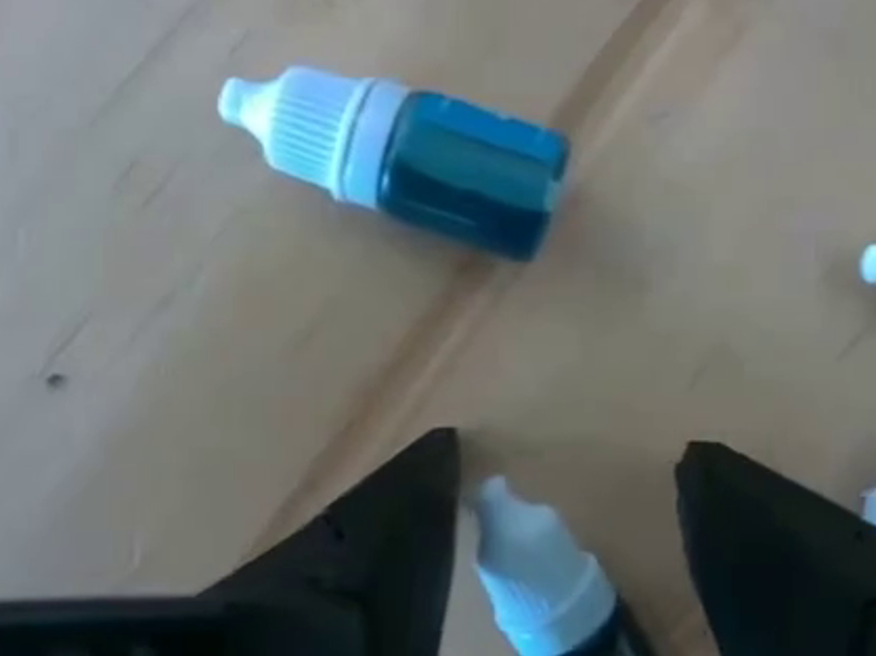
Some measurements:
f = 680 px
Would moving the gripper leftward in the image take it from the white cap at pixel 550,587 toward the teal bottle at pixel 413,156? yes
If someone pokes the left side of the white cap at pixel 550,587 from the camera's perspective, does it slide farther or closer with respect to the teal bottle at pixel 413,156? farther
